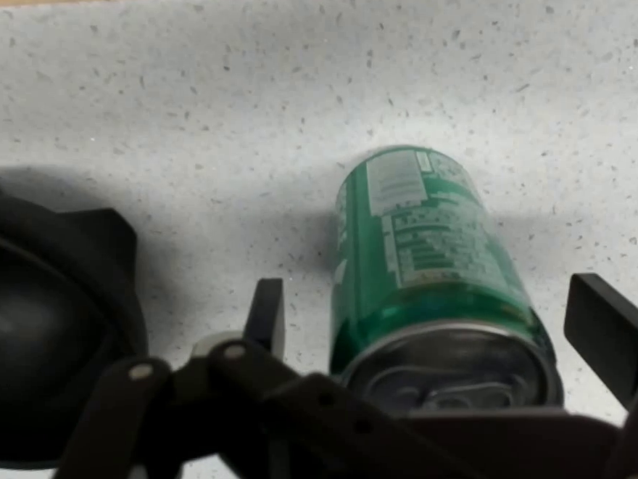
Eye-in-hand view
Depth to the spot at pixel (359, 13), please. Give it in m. The depth is 0.177 meters.
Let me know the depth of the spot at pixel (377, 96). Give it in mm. Somewhere near 192 millimeters.
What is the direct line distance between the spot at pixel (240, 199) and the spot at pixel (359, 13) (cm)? About 8.5 centimeters.
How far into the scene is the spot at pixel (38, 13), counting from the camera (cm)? Somewhere near 18.4 centimeters.
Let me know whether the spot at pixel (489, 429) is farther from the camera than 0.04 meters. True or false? True
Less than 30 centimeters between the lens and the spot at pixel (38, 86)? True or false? True
